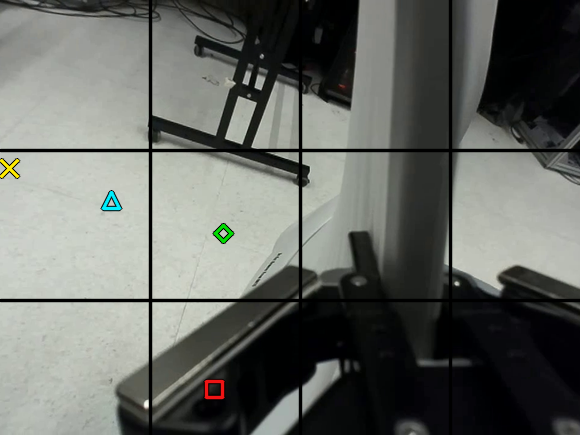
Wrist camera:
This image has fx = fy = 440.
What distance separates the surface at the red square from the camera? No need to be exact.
It's 0.1 m away.
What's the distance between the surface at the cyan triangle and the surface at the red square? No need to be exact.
About 1.2 m, straight-line.
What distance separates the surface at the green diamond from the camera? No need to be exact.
I'd estimate 1.3 m.
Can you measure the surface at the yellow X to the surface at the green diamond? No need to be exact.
About 0.6 m.
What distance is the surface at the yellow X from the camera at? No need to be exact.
Depth: 1.2 m.
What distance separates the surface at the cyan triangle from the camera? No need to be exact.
Looks like 1.2 m.
